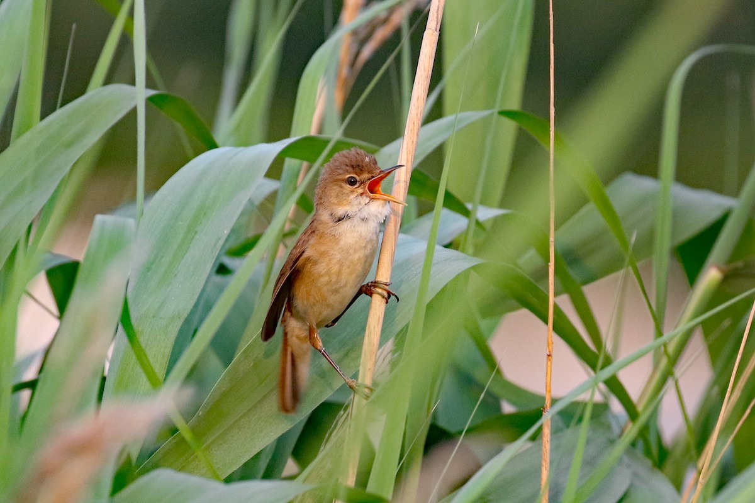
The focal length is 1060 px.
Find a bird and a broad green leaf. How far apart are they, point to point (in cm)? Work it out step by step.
Bird: at (328, 267), depth: about 49.7 cm
Broad green leaf: at (258, 373), depth: about 43.6 cm
Difference in the image plane: about 5.0 cm
Depth difference = 49.7 - 43.6 = 6.1 cm
Distance = sqrt(difference in the image plane^2 + depth difference^2) = sqrt(5.0^2 + 6.1^2) = 7.9 cm
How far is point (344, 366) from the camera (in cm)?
44.6
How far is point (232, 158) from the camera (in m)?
0.44
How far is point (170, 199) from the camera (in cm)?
42.8
